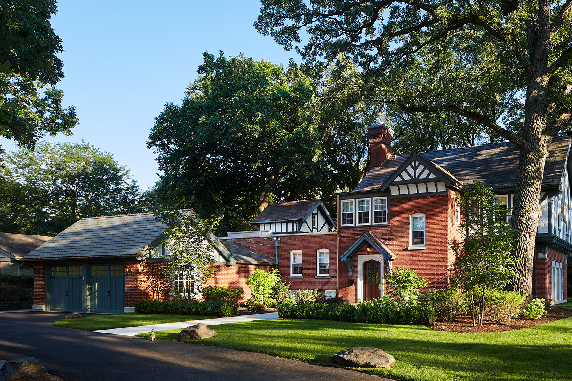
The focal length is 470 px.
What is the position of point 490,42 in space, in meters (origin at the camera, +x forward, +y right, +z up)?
(21.75, 9.55, 6.91)

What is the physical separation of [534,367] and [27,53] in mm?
17110

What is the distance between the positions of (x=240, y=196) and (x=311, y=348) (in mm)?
33836

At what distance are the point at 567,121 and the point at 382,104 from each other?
26.0ft

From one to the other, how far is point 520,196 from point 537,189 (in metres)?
0.72

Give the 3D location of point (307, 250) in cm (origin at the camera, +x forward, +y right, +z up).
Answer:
(2878, 133, -369)

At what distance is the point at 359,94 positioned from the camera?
21.7 m

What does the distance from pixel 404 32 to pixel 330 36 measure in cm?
344

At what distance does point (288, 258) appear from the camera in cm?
2953

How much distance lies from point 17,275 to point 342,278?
2208 centimetres

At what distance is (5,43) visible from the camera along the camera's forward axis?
559 inches

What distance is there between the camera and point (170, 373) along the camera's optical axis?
926 centimetres

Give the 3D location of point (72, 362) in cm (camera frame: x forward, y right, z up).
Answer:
(1055, -483, -389)

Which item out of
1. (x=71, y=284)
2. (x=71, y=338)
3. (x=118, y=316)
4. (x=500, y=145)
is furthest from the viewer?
(x=500, y=145)

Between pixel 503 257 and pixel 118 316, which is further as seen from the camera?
pixel 118 316

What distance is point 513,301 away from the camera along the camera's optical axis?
16.2 metres

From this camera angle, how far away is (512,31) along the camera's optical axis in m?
19.9

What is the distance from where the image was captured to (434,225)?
2330cm

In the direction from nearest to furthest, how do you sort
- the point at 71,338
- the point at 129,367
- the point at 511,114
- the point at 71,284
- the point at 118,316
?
the point at 129,367 < the point at 71,338 < the point at 118,316 < the point at 71,284 < the point at 511,114

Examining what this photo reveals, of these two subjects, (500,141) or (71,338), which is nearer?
(71,338)

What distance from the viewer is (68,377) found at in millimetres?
9234

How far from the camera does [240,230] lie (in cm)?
5306

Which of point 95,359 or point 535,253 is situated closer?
point 95,359
